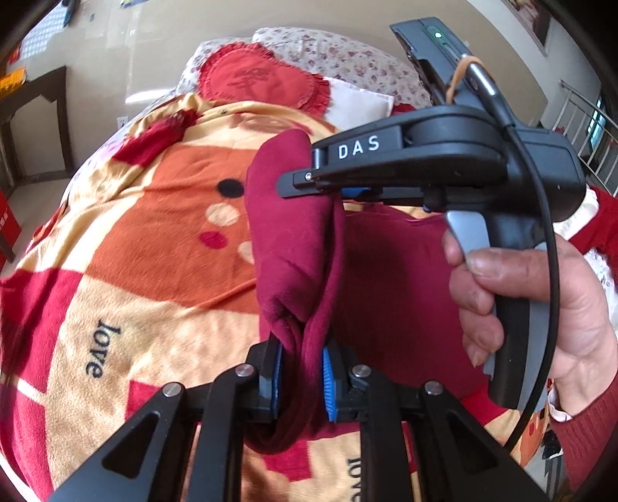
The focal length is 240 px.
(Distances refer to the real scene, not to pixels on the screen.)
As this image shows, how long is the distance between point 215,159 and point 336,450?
363mm

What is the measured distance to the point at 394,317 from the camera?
0.214m

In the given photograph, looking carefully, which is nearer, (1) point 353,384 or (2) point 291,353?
(1) point 353,384

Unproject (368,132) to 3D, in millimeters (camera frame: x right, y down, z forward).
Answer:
(24, -45, 69)

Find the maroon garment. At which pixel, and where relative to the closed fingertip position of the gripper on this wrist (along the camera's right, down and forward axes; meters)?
(297, 255), offset (0.000, -0.039, -0.018)

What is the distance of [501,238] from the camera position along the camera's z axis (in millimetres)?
70

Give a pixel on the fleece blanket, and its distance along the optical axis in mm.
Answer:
(147,247), 203 mm

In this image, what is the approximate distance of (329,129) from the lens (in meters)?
0.506

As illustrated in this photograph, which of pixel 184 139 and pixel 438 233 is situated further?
pixel 184 139

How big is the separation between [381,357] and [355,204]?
0.620 feet

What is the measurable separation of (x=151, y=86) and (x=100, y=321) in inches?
51.88

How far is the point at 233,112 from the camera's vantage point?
0.378 m

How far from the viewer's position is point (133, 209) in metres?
0.223

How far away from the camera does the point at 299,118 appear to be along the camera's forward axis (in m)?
0.441

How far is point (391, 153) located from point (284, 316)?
3.06 inches

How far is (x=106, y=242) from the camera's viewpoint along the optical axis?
186 millimetres

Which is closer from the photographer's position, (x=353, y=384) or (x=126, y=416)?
(x=353, y=384)

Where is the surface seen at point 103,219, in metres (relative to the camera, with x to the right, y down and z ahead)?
(-0.228, -0.052, 0.203)

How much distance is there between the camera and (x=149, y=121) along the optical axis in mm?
349
